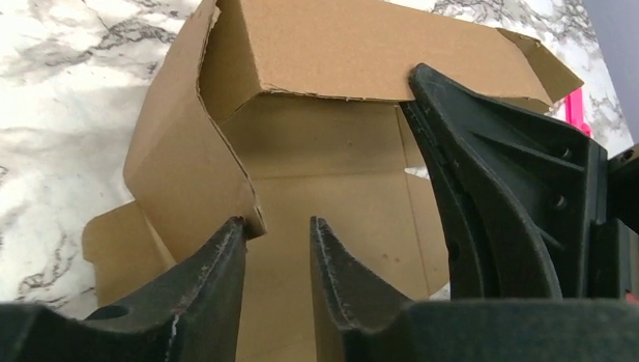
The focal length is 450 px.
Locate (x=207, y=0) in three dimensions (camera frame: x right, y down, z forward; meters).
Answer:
(-0.040, -0.064, 0.156)

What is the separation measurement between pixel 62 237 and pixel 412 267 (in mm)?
215

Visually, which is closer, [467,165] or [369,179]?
[467,165]

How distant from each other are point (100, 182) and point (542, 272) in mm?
180

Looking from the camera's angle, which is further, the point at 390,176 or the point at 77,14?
the point at 390,176

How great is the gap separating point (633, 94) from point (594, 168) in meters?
0.563

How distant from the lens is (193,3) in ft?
0.804

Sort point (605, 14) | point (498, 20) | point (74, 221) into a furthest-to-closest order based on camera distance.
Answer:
point (605, 14), point (498, 20), point (74, 221)

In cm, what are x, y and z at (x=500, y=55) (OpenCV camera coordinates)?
(10.7, -7.4, 26.7)

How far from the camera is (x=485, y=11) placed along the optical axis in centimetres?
44.7

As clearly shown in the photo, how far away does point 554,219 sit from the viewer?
0.174m

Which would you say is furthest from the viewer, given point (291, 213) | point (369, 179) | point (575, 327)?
point (369, 179)

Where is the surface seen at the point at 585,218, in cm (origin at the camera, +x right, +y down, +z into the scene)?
(9.4, 1.3, 16.3)

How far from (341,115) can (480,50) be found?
0.092 m

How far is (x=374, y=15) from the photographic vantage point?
19.9cm

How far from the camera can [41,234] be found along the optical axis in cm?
18.0

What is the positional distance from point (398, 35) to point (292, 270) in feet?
0.439

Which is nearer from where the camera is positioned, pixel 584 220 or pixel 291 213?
pixel 584 220

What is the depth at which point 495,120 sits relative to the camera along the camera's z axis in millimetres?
200

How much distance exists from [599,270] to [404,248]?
0.163 meters

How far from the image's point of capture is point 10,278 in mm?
171

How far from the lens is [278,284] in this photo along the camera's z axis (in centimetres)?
24.2

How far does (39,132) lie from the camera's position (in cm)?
18.6
